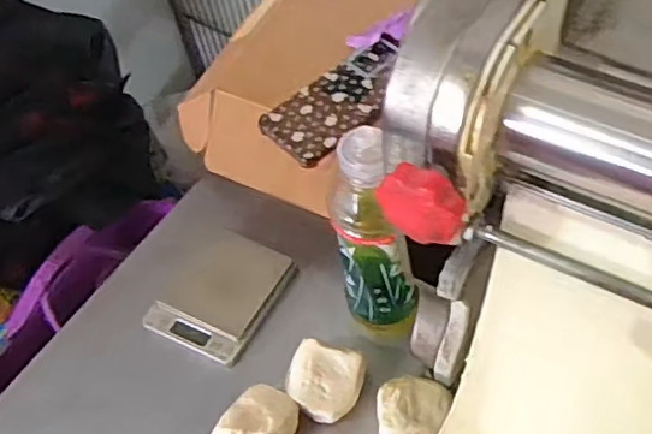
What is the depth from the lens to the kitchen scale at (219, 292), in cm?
66.9
